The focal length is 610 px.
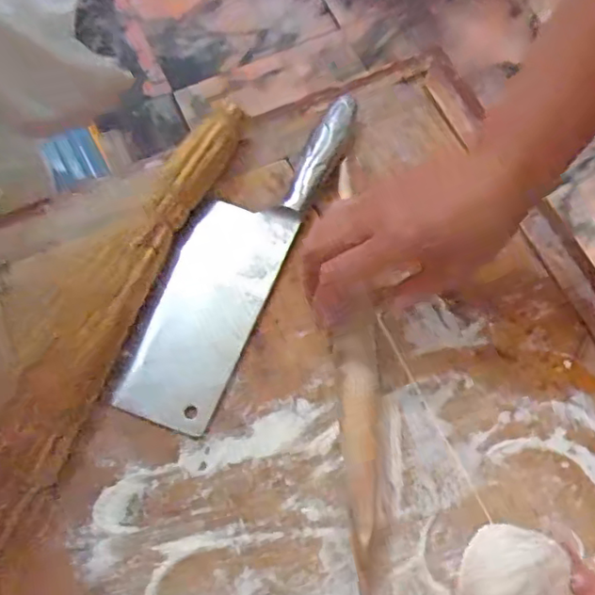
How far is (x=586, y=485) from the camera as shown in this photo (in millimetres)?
411

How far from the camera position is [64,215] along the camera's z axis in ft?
1.65

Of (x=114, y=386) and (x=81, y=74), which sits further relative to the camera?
(x=81, y=74)

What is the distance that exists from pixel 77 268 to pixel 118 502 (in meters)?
0.17

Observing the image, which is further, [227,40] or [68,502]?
[227,40]

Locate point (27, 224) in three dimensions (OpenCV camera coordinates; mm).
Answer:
(-221, -60, 500)

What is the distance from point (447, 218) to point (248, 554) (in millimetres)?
251

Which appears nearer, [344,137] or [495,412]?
[495,412]

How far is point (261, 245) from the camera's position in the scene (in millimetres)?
471

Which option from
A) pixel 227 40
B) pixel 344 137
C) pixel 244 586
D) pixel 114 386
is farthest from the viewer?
pixel 227 40

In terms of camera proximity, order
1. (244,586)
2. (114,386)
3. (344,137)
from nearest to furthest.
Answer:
(244,586), (114,386), (344,137)

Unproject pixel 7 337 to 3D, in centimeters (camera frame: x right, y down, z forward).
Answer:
(-20.8, 2.9, 43.7)

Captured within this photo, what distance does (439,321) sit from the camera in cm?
45.1

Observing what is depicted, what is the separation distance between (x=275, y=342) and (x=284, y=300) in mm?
32

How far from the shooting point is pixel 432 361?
17.38 inches

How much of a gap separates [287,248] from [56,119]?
255 mm

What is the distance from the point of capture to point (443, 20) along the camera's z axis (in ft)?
4.35

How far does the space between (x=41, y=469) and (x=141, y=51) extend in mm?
1086

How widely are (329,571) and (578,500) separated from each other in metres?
0.17

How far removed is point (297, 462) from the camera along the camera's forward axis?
419 millimetres

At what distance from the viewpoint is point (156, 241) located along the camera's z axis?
0.45m

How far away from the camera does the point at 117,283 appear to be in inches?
16.99

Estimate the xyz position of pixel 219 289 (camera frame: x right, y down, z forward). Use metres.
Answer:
(-0.058, -0.006, 0.459)
